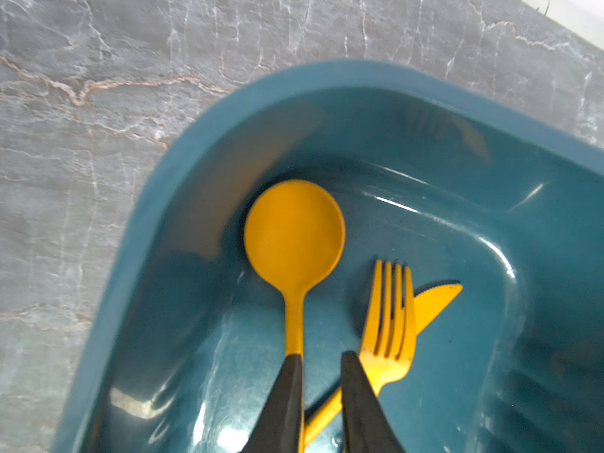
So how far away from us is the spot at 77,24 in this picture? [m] Roughly 0.113 m.
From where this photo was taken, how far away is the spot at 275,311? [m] Roughly 0.115 m.
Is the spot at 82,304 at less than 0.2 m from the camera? Yes.
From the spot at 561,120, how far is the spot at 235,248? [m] Roughly 0.174 m.
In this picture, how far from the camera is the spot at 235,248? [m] Roughly 0.107 m.
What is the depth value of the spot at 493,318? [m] Roughly 0.119 m.
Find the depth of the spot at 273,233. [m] Roughly 0.105 m.
